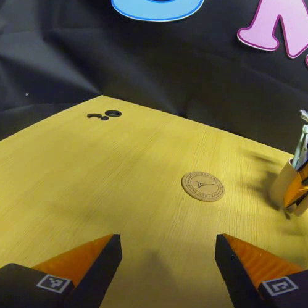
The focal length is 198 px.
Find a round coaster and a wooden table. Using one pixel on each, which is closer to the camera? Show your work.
Round coaster: pixel (203, 186), depth ≈ 38.4 cm
Wooden table: pixel (55, 190), depth ≈ 28.4 cm
Comparison: 28.4 < 38.4
Closer to the camera: wooden table
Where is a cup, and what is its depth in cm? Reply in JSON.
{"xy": [282, 190], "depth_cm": 35.4}
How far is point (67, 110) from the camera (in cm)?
55.0
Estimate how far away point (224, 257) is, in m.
0.123
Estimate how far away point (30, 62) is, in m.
0.506
